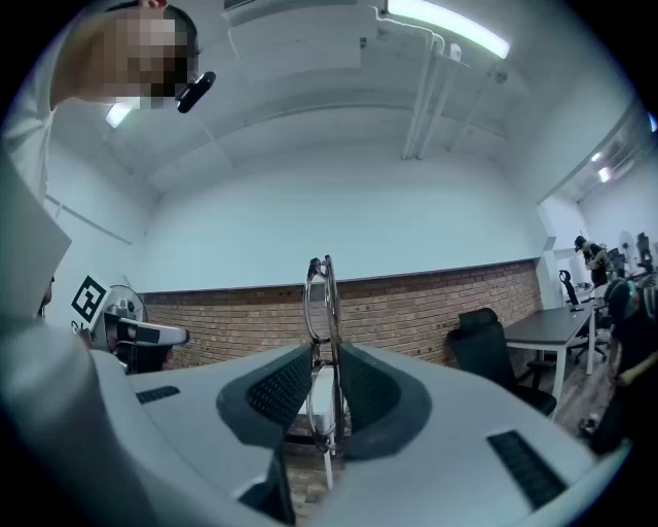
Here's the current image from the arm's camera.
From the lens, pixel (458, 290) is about 116.3 centimeters away.
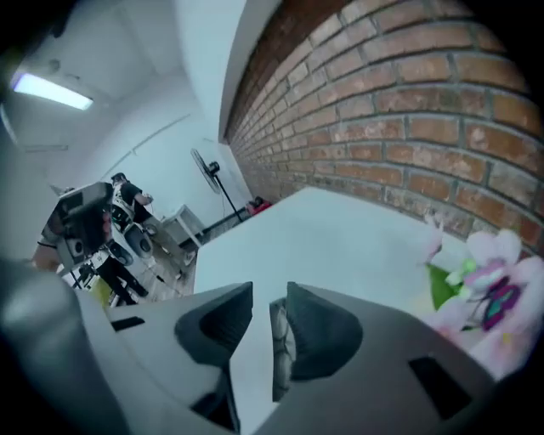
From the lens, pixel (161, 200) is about 193.8 centimeters away.
